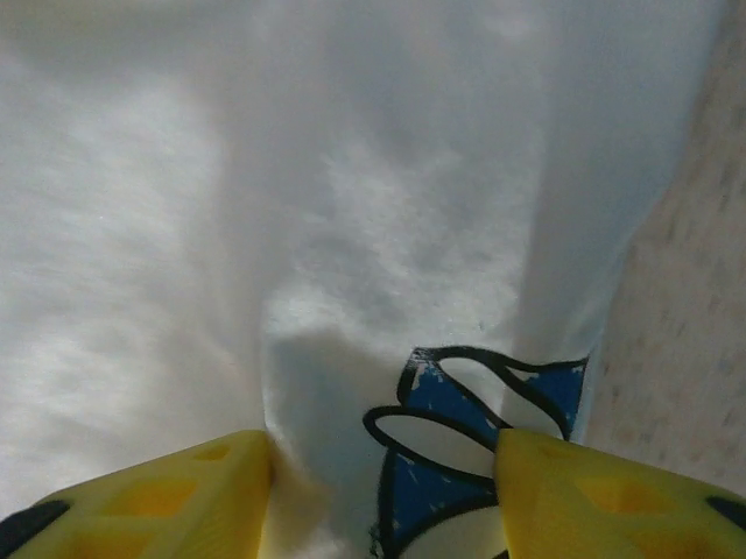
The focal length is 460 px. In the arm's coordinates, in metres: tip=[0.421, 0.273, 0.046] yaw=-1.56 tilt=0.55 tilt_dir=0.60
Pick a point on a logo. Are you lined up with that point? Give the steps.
Logo: at (478, 396)
Spot straight below the gripper: (386, 447)
Error right in the image ~ 0.018 m
Error up in the image ~ 0.010 m
Image right, in the arm's axes = (cos(yaw), sin(yaw)) = (cos(-1.56), sin(-1.56)) = (0.011, -1.000)
Image up, in the arm's axes = (-sin(yaw), cos(yaw)) = (1.000, 0.011)
Move = error right * image right + error up * image up = 0.018 * (0.011, -1.000) + 0.010 * (1.000, 0.011) = (0.010, -0.018) m
New position = tip + move = (0.421, 0.273) + (0.010, -0.018) = (0.431, 0.255) m
Distance to move = sqrt(0.010**2 + (-0.018)**2) = 0.021 m
Lined up (within 0.02 m)? 0.021 >= 0.02, so no
